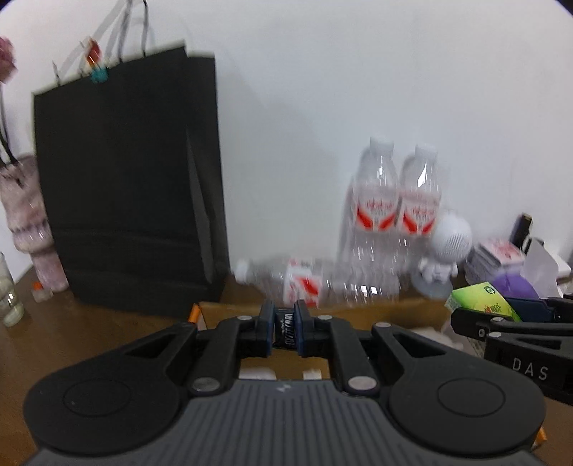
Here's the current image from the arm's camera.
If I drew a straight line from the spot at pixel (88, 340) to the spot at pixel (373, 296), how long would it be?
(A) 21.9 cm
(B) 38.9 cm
B
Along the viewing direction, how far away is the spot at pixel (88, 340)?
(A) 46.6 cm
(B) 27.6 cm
B
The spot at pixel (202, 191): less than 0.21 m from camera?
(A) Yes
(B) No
B
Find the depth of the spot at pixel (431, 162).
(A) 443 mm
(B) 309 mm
B
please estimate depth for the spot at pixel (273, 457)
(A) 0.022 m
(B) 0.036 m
B
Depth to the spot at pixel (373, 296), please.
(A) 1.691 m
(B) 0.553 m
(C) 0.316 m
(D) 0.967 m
C
